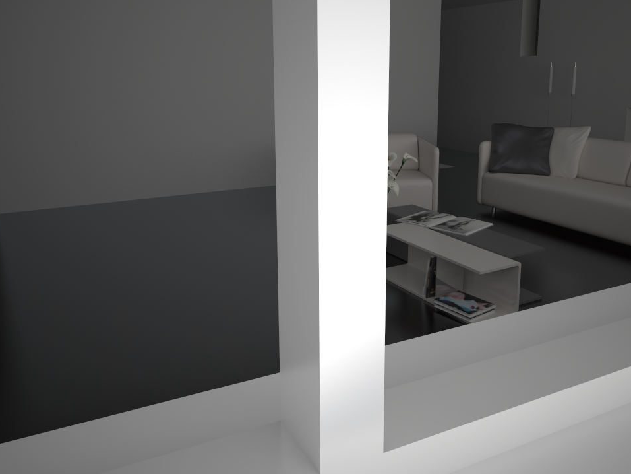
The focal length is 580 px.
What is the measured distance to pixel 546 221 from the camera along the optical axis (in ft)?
16.0

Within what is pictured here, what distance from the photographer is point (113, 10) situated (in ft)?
18.1

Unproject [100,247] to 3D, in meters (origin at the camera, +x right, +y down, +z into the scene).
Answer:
(-1.66, 0.07, 4.53)

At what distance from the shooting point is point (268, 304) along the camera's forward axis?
3459mm

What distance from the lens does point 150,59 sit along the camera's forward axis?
5780 mm

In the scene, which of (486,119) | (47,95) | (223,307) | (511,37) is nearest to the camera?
(223,307)

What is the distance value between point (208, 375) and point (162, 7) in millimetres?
4339

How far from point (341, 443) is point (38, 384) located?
2.37 meters

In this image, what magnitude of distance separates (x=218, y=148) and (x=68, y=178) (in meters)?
1.55

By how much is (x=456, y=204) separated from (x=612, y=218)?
1.66m

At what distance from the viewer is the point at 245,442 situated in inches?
28.0

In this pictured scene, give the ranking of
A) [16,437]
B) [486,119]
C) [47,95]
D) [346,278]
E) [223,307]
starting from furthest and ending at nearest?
[486,119] → [47,95] → [223,307] → [16,437] → [346,278]

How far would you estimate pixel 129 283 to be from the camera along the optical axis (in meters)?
3.79

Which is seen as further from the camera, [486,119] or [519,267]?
[486,119]

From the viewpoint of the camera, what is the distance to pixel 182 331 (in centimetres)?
312

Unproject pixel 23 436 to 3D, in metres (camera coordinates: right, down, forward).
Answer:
(-1.10, 0.74, 2.29)

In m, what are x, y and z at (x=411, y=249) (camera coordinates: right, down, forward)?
(0.66, 0.08, 4.00)

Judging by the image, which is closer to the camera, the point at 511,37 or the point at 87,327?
the point at 87,327

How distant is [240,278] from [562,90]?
555 cm

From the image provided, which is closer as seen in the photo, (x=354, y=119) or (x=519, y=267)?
(x=354, y=119)

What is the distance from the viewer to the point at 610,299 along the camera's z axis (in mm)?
1259

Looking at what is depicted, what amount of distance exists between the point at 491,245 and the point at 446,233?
0.34 m

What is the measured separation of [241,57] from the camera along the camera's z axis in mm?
6191
